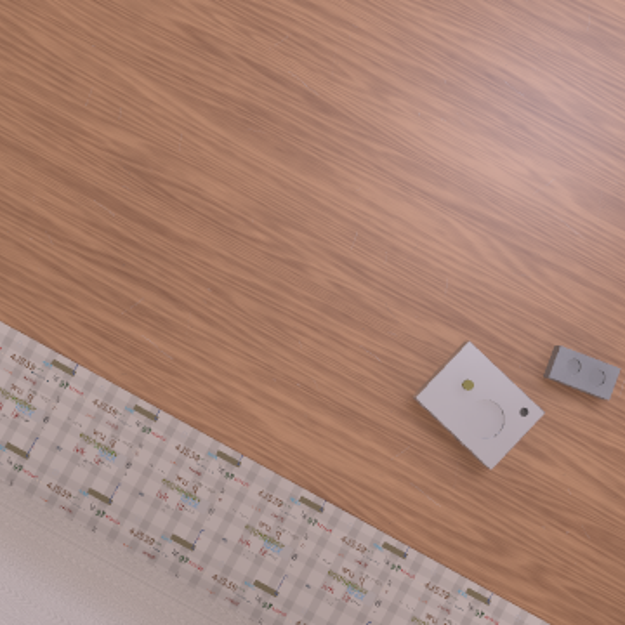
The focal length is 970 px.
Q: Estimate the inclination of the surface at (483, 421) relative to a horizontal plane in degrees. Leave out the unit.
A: 0
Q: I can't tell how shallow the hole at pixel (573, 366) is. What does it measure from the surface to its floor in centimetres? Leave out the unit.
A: 0.5
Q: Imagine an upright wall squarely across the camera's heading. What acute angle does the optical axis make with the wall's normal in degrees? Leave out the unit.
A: 86
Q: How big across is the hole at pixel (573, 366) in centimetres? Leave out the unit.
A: 1.5
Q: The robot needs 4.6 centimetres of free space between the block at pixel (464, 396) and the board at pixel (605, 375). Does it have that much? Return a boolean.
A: false
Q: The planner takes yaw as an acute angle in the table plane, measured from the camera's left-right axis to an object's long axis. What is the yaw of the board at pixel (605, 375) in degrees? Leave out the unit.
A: 21
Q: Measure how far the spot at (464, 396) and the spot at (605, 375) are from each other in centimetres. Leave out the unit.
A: 14.1
